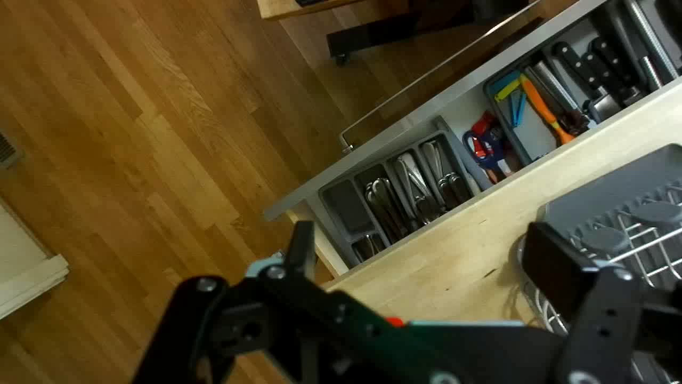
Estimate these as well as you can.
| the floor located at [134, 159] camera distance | 159.0 centimetres. |
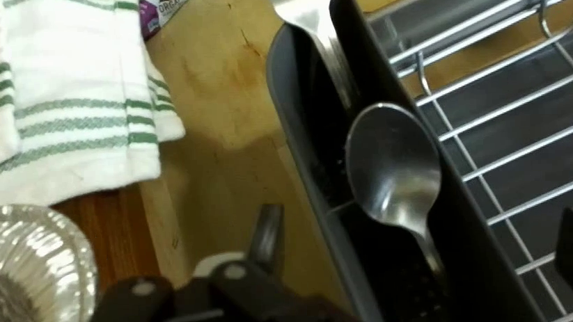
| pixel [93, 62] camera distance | 28.5 centimetres. |
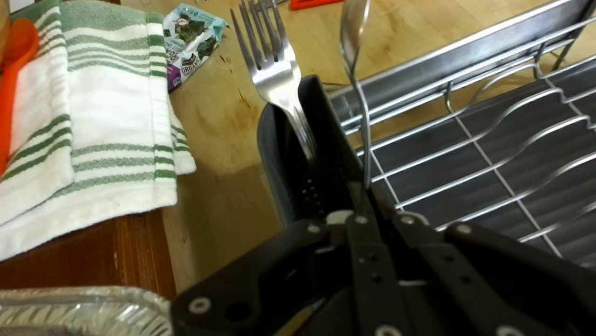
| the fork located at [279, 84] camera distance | 21.8 centimetres. |
